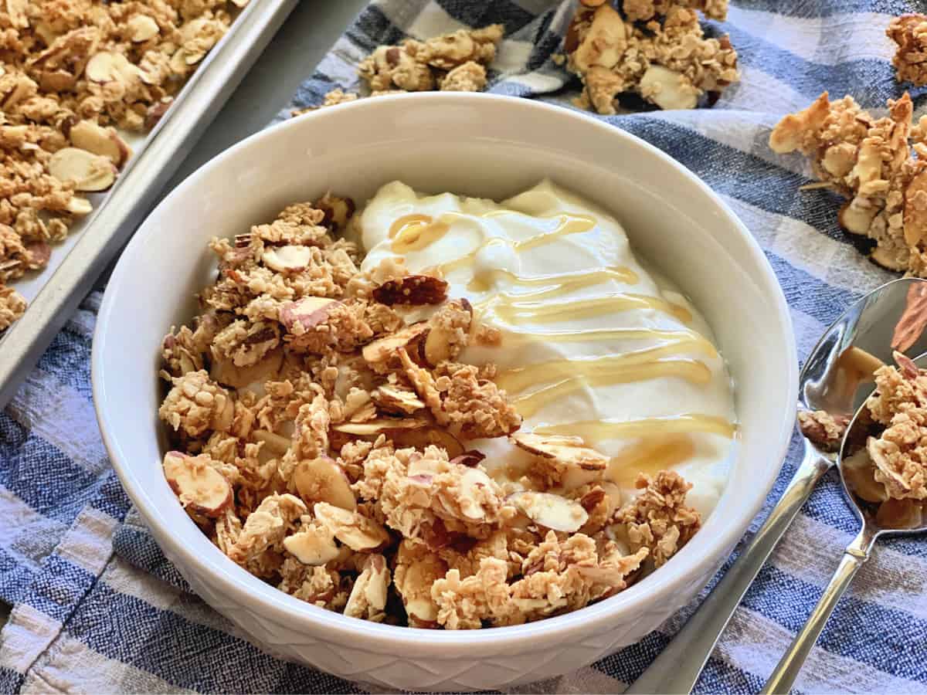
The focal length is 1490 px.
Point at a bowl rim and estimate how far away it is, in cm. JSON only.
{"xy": [430, 636], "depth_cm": 28.1}
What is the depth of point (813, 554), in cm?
34.6
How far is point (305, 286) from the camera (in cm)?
33.5
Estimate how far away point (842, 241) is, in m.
0.403
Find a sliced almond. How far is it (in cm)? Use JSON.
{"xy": [561, 449], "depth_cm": 31.4}
